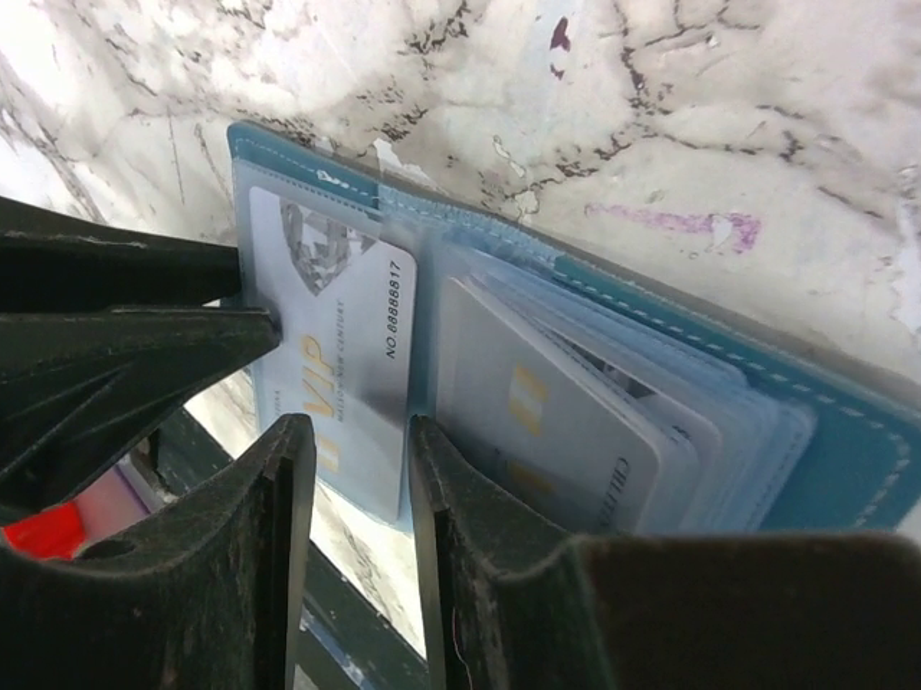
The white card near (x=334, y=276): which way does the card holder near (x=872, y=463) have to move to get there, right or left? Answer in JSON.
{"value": "left"}
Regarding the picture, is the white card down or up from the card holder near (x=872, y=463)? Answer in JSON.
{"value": "up"}
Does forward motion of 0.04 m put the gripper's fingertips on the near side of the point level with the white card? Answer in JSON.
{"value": false}
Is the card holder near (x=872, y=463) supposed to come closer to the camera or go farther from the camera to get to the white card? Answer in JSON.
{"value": "farther"}
